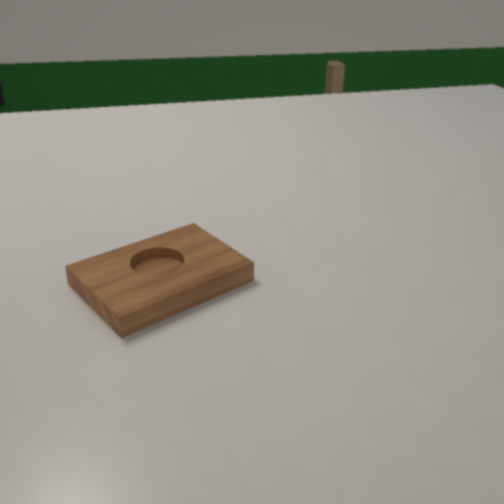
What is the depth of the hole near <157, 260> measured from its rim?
0.006 m
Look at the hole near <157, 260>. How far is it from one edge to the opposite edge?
0.028 m
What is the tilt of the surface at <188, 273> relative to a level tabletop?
0°
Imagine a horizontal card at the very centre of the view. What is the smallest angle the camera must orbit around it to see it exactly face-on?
60°
